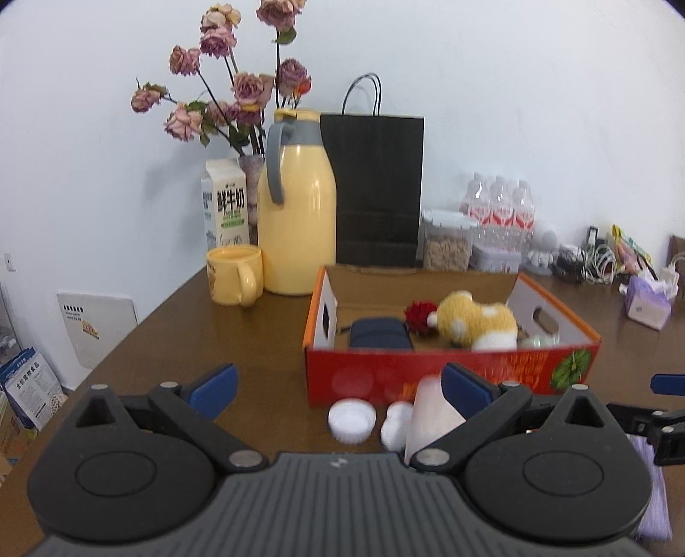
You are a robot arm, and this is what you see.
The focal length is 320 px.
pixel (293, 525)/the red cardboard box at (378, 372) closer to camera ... pixel (293, 525)
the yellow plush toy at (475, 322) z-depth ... 33.8cm
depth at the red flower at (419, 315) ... 42.2cm
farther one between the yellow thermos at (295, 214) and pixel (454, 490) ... the yellow thermos at (295, 214)
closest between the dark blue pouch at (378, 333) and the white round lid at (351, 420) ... the white round lid
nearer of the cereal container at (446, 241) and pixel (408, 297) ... pixel (408, 297)
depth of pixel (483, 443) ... 6.4cm
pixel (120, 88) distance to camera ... 61.7cm
